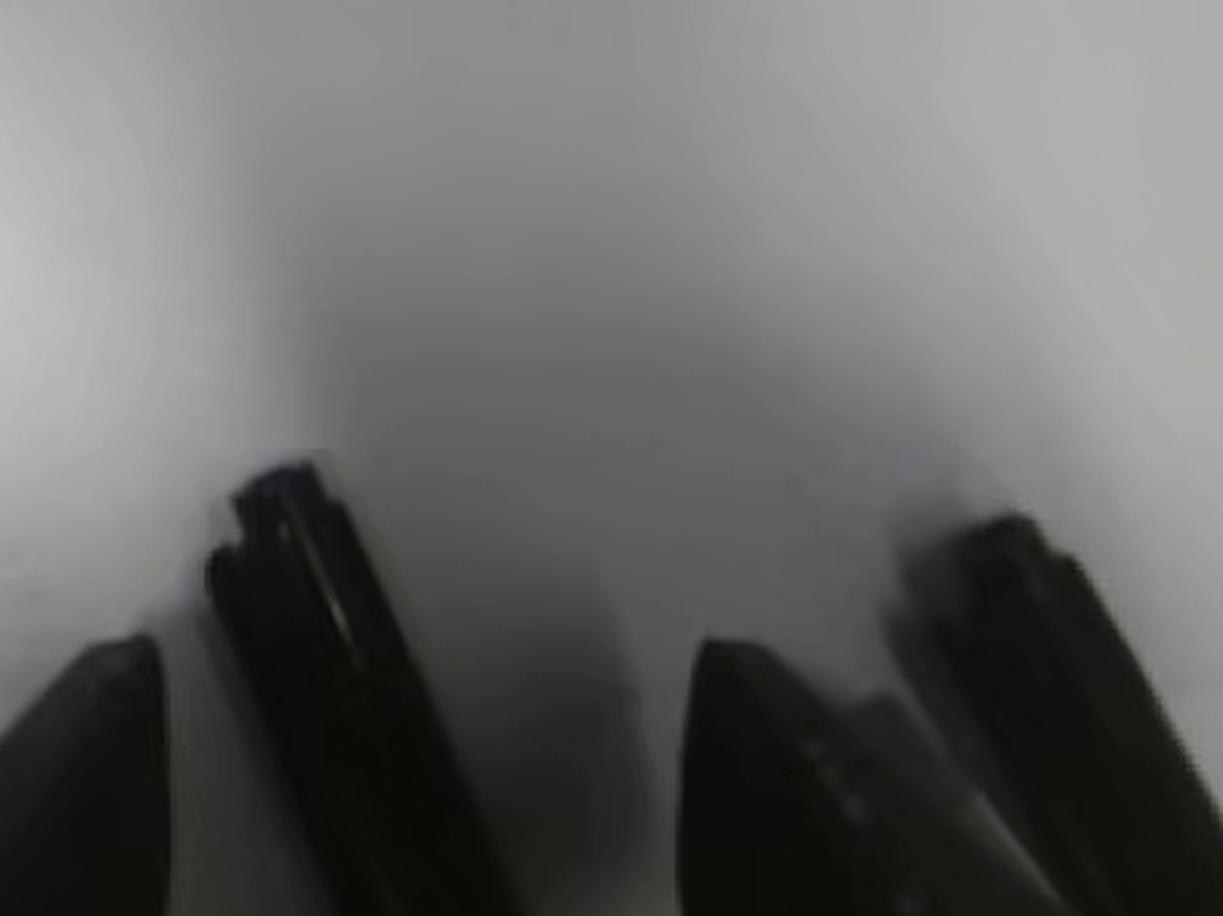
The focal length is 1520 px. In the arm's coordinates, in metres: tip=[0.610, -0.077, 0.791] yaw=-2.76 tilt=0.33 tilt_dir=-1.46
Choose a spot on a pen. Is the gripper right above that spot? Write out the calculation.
Pen: at (382, 833)
Spot straight below the gripper: (410, 747)
Offset right in the image ≈ -0.002 m
Offset up in the image ≈ -0.008 m
Image right, in the arm's axes = (cos(yaw), sin(yaw)) = (cos(-2.76), sin(-2.76)) = (-0.928, -0.372)
Image up, in the arm's axes = (-sin(yaw), cos(yaw)) = (0.372, -0.928)
Move = offset right * image right + offset up * image up = -0.002 * (-0.928, -0.372) + (-0.008) * (0.372, -0.928) = (-0.001, 0.008) m
Target = tip + move = (0.610, -0.077) + (-0.001, 0.008) = (0.609, -0.069) m
Length of the move = sqrt((-0.001)^2 + 0.008^2) = 0.008 m
Lined up (within 0.02 m)? 0.008 < 0.02, so yes
